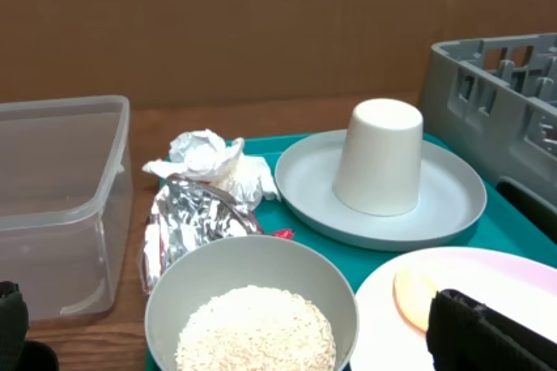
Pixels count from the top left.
From the lens, the white plate located at (534, 293) is about 282 millimeters away.
The straight-line distance between the gripper tips and the foil wrapper located at (196, 214) is 233 millimeters.
The off-center distance of the white plate located at (534, 293) from the gripper centerline is 205 millimeters right.
